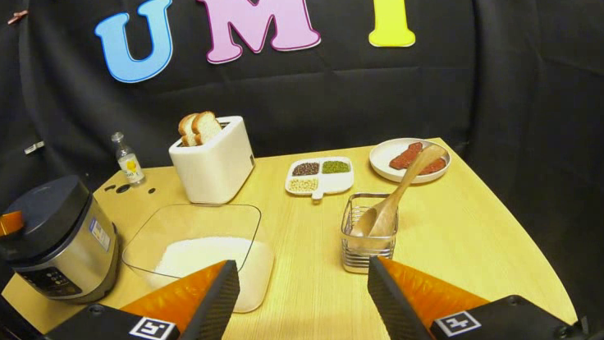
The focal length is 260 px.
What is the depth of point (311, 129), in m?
0.869
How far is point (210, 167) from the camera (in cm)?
54.6
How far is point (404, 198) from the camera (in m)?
0.501
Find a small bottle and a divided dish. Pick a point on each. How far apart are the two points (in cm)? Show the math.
Small bottle: at (127, 158), depth ≈ 68.7 cm
Divided dish: at (320, 174), depth ≈ 63.3 cm
Gap in the image plane ≈ 58.6 cm
Depth gap = 68.7 − 63.3 = 5.4 cm
Total distance = √(gap in the image plane² + depth gap²) = √(58.6² + 5.4²) = 58.8 cm
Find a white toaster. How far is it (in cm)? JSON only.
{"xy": [212, 162], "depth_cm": 54.5}
